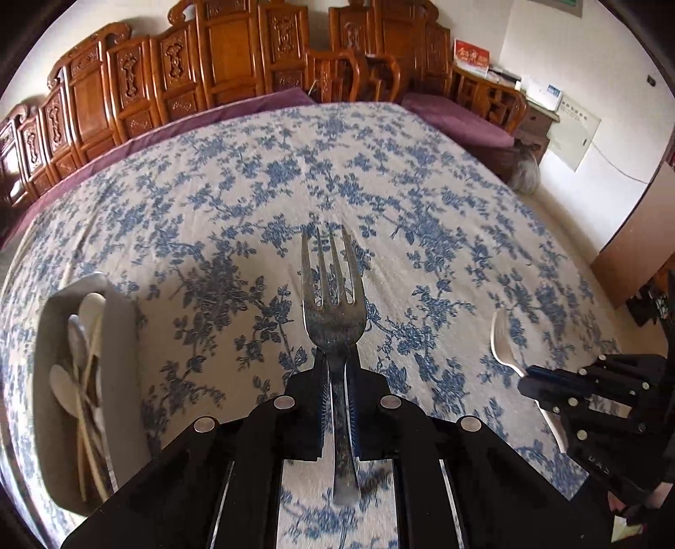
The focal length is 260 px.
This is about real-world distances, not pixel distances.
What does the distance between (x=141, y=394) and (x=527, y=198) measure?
6.095 ft

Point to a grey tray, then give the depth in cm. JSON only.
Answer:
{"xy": [122, 321], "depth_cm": 16.7}

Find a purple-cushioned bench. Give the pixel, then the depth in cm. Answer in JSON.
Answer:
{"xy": [456, 118], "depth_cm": 76.8}

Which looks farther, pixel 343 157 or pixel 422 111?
pixel 422 111

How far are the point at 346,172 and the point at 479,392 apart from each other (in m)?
0.304

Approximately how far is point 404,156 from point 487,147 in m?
0.707

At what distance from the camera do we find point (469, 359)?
19.5cm

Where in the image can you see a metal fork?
[335, 327]

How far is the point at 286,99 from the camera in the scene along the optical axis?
813 mm

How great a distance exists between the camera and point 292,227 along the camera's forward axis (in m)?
0.265

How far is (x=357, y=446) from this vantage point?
0.223ft

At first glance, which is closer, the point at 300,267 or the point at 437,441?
the point at 437,441

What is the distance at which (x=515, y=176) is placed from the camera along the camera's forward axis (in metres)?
1.192

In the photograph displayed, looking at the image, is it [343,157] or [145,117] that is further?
[145,117]

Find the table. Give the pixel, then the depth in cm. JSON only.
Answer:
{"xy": [295, 178], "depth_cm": 31.7}

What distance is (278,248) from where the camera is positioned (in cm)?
24.9

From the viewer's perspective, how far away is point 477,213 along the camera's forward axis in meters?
0.303

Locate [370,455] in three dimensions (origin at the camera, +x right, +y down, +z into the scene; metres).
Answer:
(0.010, 0.051, 0.066)

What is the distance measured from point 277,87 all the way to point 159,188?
0.929 m

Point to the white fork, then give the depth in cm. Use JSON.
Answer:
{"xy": [504, 338], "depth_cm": 16.2}

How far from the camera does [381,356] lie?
0.195 meters

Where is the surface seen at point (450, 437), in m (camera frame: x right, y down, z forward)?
(0.036, 0.047, 0.066)
